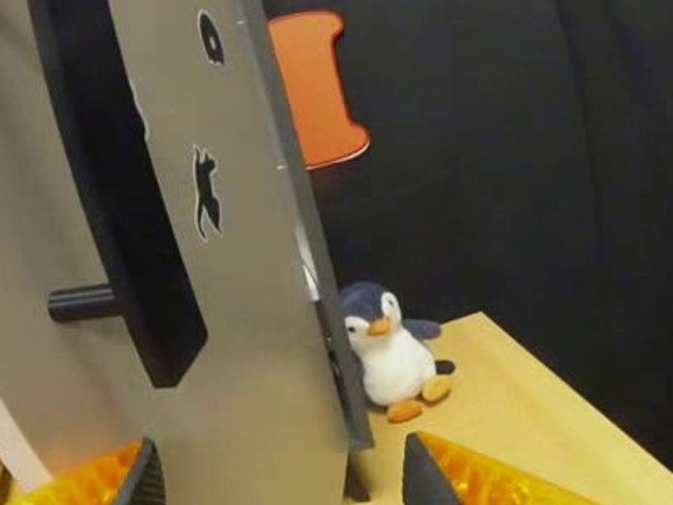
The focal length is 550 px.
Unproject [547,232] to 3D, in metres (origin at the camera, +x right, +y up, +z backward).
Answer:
(0.378, 0.036, -0.931)

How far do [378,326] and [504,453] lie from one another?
9.69 inches

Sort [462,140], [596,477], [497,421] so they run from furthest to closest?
[462,140] → [497,421] → [596,477]

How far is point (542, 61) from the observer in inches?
33.23

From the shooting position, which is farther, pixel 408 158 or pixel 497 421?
pixel 408 158

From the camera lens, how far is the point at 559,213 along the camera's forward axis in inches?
36.32

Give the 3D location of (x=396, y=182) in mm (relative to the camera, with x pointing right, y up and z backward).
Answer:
(100, 130, -887)

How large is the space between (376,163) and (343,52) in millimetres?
211

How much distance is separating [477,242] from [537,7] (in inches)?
19.01

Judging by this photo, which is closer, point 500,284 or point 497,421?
point 497,421

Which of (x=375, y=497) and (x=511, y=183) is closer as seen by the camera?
(x=375, y=497)

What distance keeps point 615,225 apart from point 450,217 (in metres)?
0.314

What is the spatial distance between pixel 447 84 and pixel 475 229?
11.06 inches

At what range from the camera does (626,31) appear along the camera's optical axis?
73.4cm

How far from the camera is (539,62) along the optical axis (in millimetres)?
844

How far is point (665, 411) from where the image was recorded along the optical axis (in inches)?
35.29

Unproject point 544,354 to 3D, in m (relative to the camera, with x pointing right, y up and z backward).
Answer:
(0.407, -0.231, -1.004)

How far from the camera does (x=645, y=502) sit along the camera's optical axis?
1.453ft

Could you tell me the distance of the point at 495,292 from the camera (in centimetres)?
95.8

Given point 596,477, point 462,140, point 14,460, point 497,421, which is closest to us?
point 14,460

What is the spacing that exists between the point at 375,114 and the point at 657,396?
31.96 inches

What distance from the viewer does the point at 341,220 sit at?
2.949 ft

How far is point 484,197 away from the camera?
0.906 metres
